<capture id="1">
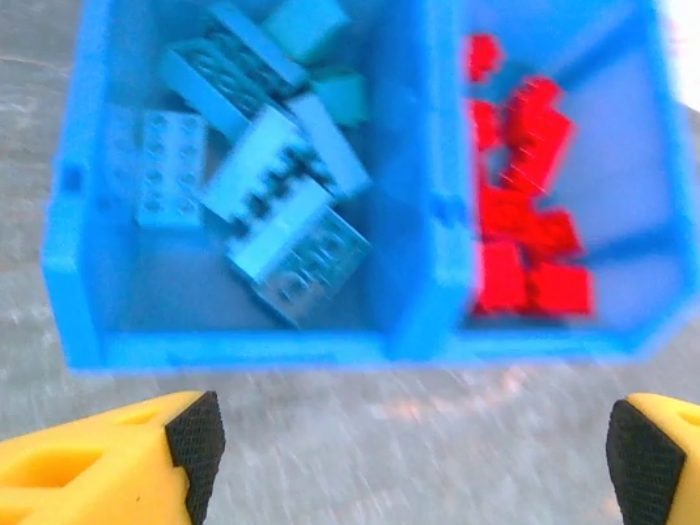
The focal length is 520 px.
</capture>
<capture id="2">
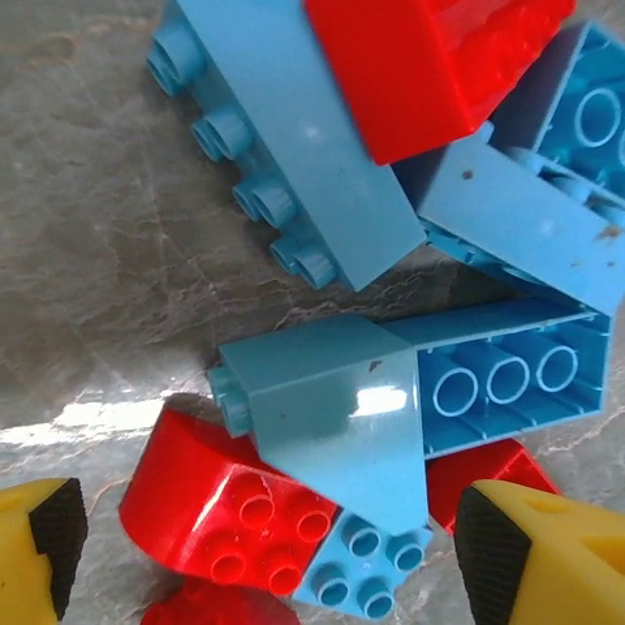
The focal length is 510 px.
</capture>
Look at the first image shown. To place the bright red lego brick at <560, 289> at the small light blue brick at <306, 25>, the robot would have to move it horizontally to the left in the image.
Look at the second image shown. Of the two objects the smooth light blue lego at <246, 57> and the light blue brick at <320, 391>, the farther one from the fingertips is the smooth light blue lego.
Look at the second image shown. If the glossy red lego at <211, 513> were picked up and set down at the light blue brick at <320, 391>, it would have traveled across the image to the right.
